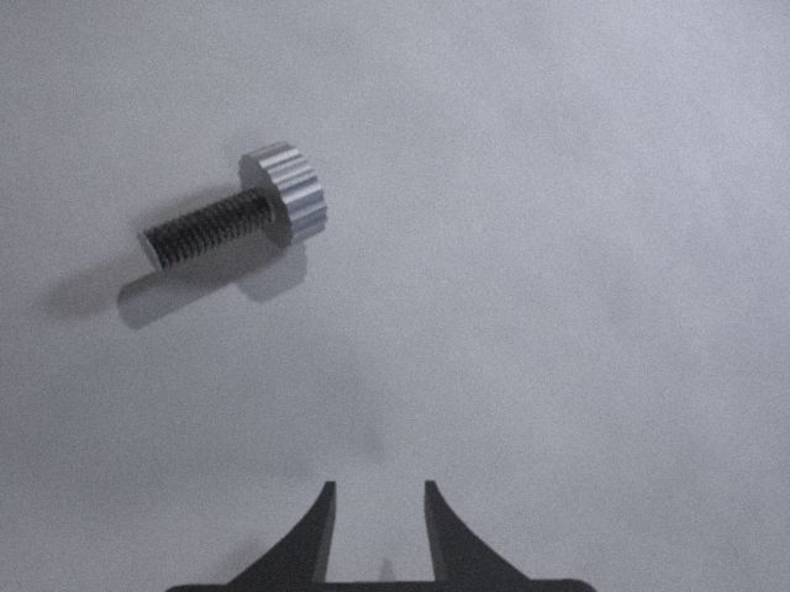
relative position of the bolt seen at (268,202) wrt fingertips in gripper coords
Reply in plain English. 4.1 cm to the left, 10.1 cm up and 2.3 cm forward in the hand's frame.
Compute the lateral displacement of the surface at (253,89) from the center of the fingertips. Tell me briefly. Close to 5.8 cm to the left.
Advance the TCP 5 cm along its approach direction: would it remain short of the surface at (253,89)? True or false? true
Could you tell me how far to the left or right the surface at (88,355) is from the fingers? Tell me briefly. Should be 9.9 cm to the left.
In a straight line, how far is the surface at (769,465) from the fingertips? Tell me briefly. Around 24.3 cm to the surface at (769,465).
